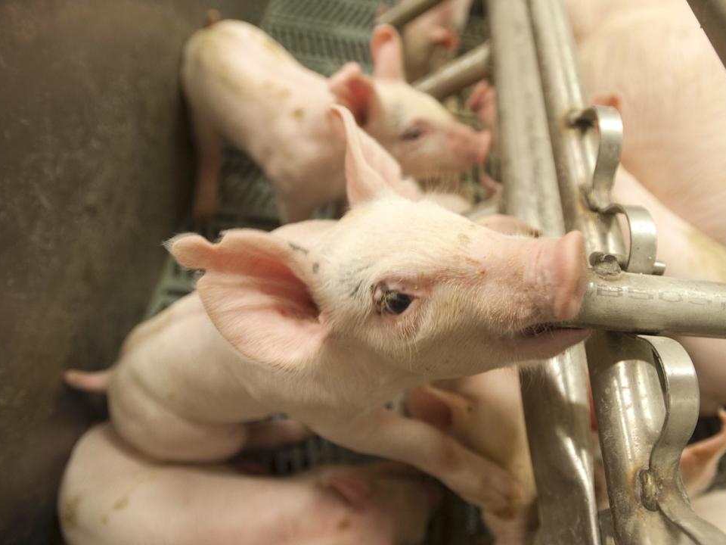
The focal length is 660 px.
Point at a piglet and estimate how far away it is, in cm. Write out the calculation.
Pixel: (342, 327)
Edge pixels: (72, 381), (583, 276)
Size in the image = √((583 − 72)² + (381 − 276)²) = 522 px
True size ≈ 32.4 cm
Distance = focal length × true size ÷ size in the image = 660 × 32.4 ÷ 522 = 41.0 cm
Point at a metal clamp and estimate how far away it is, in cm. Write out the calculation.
Pixel: (663, 447)
Edge pixels: (663, 337), (665, 521)
Size in the image = √((665 − 663)² + (521 − 337)²) = 184 px
True size ≈ 9.1 cm
Distance = focal length × true size ÷ size in the image = 660 × 9.1 ÷ 184 = 32.6 cm
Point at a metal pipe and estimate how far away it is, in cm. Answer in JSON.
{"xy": [718, 311], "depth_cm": 34.7}
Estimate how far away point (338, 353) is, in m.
0.427
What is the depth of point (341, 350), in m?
0.426
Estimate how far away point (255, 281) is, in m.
0.393
